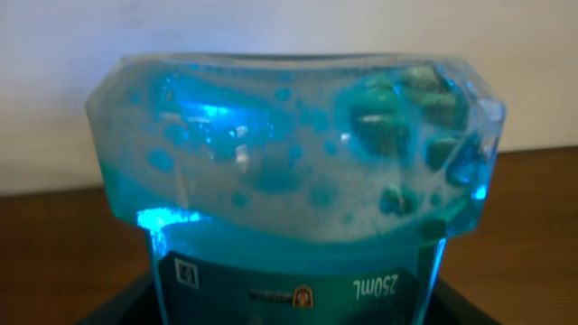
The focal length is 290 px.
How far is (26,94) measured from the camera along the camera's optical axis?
214 millimetres

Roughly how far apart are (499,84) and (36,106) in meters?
0.345

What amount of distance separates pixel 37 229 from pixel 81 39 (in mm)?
284

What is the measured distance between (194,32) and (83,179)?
0.266 metres

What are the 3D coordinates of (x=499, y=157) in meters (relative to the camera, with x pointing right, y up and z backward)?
(0.208, 0.004, -0.282)

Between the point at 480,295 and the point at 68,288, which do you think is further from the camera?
the point at 68,288

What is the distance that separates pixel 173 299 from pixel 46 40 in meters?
0.195

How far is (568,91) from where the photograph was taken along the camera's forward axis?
0.208 meters

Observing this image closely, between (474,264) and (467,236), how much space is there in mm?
24

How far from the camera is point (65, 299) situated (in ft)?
0.979

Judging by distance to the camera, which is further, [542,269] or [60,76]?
[542,269]

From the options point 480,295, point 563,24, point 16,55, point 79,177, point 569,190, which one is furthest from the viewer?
point 79,177

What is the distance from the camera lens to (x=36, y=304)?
11.87 inches

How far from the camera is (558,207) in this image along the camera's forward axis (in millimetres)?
255

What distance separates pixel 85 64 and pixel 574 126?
382 millimetres

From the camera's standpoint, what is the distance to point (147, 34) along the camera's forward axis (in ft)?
0.571

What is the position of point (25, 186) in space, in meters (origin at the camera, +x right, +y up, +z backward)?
(-0.324, -0.031, -0.360)

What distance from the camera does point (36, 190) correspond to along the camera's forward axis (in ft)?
1.215

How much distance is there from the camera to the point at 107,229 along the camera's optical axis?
0.326m

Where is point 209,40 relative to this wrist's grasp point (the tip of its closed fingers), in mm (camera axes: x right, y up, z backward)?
(-46, 109, -82)

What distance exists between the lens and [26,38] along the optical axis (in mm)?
177

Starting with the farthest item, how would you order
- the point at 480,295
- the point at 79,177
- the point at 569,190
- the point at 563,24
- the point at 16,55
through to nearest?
the point at 79,177, the point at 569,190, the point at 480,295, the point at 16,55, the point at 563,24

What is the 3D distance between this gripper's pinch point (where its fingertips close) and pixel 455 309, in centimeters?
4.9

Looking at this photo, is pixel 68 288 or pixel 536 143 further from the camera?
pixel 68 288

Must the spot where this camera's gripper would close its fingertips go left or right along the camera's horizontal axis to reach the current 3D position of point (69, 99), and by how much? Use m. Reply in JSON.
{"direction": "left", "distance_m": 0.164}

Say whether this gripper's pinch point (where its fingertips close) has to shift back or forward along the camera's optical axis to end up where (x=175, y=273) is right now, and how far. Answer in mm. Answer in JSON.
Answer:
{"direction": "back", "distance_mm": 32}

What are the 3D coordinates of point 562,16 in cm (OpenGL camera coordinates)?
(14.9, 7.8, -15.7)
